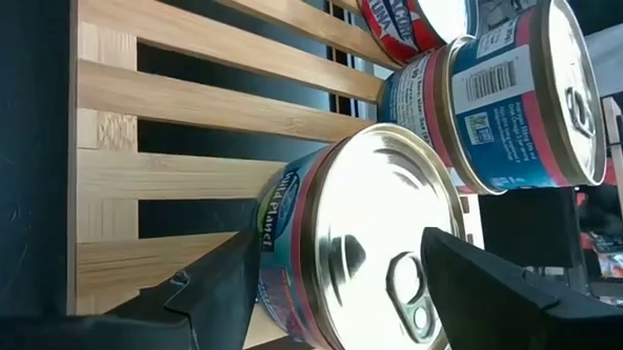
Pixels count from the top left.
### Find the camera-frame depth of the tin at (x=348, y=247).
0.108 m

